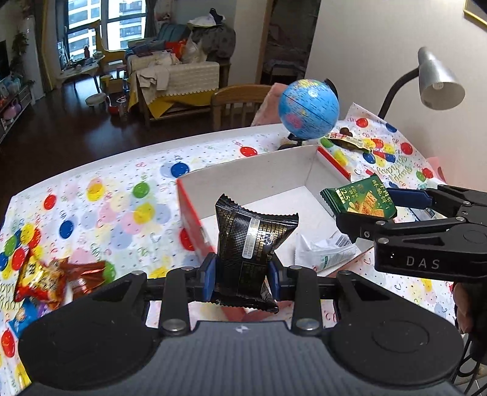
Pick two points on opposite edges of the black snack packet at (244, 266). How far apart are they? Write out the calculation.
Physical size ≈ 6.2 cm
Edges: (235, 306), (257, 213)
Size in the image = sqrt((257 - 235)^2 + (306 - 213)^2) = 96 px
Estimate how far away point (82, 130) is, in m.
1.882
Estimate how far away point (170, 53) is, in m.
1.735
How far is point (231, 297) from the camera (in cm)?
13.7
